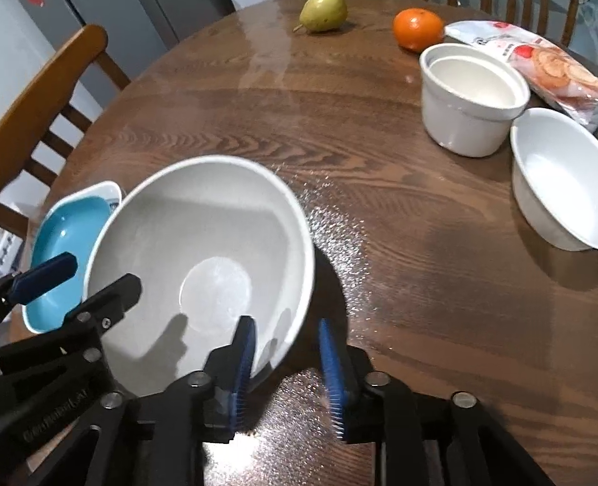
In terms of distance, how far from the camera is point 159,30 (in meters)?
0.79

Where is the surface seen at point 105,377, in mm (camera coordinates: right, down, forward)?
(-71, 49, 81)

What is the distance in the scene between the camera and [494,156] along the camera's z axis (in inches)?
7.54

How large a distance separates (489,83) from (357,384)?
0.24 m

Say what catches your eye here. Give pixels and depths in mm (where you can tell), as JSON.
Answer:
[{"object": "deep white pot", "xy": [462, 123], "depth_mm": 165}, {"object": "white bowl", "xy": [571, 190]}, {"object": "pear", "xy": [324, 11], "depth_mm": 278}, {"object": "snack packet", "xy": [542, 62]}]

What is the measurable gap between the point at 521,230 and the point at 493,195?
0.111ft

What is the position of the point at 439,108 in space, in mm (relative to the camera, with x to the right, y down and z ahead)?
(98, -93, 170)

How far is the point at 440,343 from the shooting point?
0.15 m

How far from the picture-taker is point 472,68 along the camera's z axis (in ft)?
0.57

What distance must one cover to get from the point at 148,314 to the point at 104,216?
11.4 cm

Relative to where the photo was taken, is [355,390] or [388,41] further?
[388,41]

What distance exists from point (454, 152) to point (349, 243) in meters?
0.12

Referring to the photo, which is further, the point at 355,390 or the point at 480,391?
the point at 480,391

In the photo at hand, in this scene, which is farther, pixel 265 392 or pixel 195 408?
pixel 265 392

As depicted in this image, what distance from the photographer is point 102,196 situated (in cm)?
21.1

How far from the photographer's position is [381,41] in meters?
0.28

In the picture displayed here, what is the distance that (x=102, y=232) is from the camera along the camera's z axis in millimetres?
156

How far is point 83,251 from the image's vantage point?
8.56 inches
